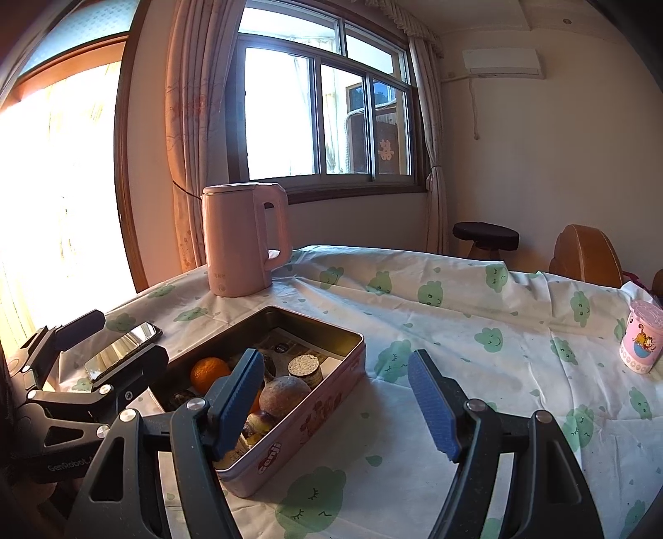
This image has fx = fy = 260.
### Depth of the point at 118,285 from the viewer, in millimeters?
It's 839 millimeters away.

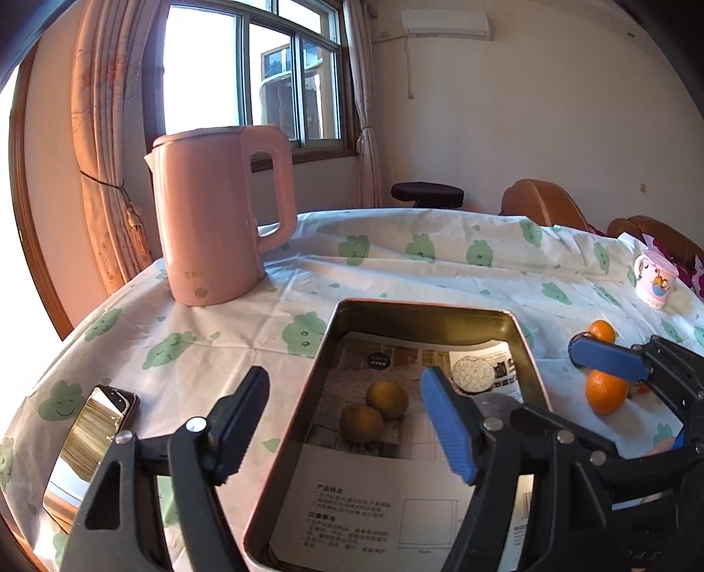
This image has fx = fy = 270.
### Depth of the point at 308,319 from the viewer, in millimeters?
It's 273 millimeters away.

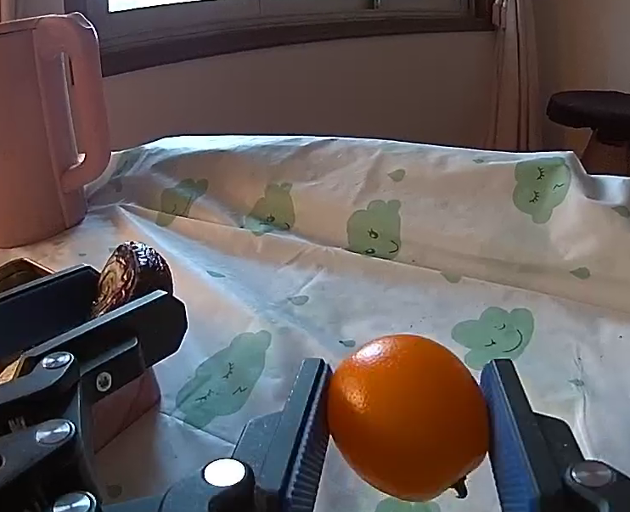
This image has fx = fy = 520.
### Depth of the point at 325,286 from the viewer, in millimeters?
It's 343 millimeters away.

